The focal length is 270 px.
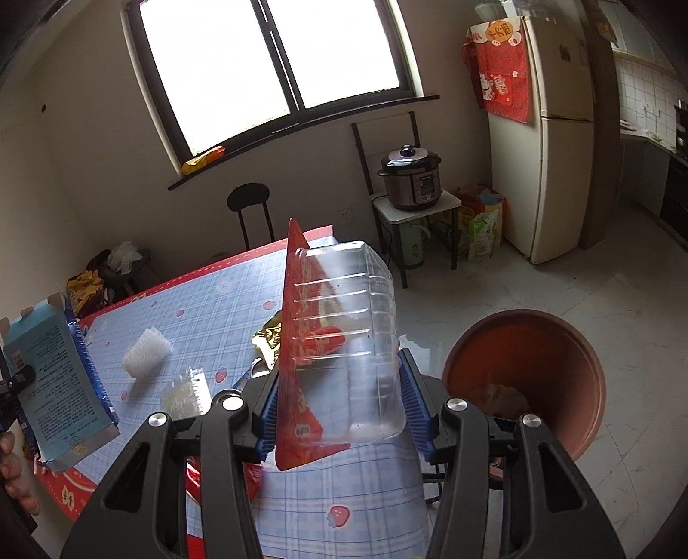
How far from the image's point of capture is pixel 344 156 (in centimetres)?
132.1

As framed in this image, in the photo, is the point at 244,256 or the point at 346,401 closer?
the point at 346,401

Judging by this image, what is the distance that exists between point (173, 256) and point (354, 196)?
1181mm

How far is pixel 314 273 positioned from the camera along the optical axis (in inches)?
4.71

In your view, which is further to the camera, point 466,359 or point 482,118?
point 482,118

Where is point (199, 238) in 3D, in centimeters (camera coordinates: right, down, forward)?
(-84.8, -28.6, 139.1)

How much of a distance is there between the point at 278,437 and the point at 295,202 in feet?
4.799

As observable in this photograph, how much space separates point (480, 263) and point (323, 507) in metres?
1.524

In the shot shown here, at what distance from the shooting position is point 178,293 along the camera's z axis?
63.4cm

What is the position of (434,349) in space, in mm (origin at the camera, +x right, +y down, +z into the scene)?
(413, 286, 1121)

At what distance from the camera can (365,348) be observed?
0.101 metres

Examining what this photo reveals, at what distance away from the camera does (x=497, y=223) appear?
1.337 metres

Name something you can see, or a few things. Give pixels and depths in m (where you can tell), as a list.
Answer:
- clear tray (357, 344)
- terracotta-brown bin (529, 379): 0.366 m
- carton (56, 387)
- gold foil wrapper (269, 340): 0.392 m

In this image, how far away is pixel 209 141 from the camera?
3.955ft

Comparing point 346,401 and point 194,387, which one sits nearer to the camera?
point 346,401

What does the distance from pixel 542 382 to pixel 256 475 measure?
467 mm

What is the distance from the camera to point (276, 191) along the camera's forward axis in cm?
135.7

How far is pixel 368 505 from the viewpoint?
179 millimetres
